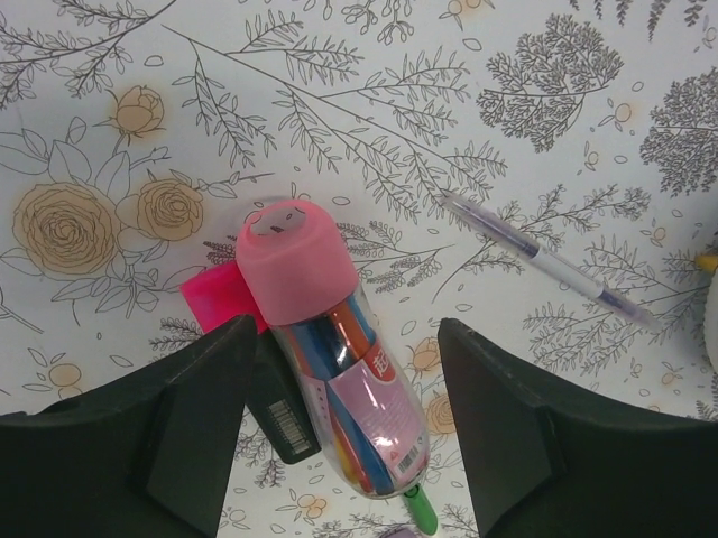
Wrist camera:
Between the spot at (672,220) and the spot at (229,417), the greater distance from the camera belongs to the spot at (672,220).
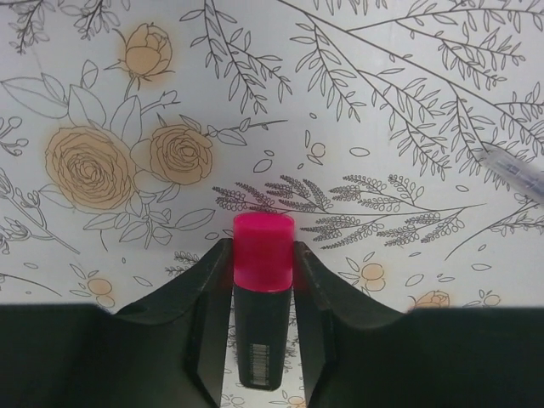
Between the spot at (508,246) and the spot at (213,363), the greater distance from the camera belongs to the spot at (508,246).
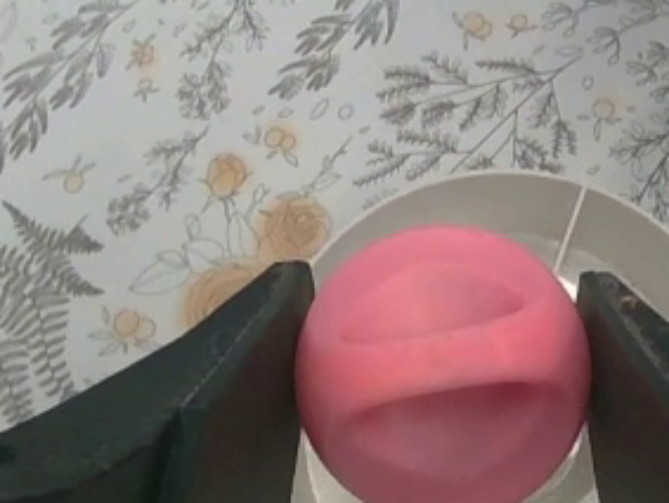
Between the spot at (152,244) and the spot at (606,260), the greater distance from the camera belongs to the spot at (152,244).
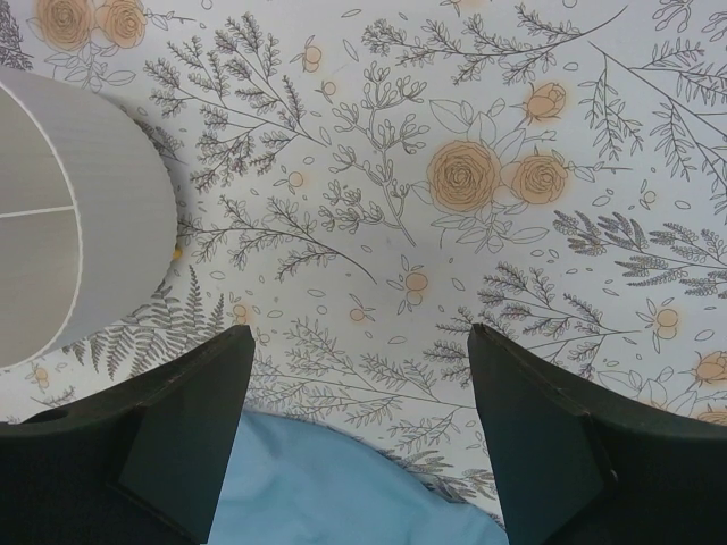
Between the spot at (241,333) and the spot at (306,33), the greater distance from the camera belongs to the spot at (306,33).
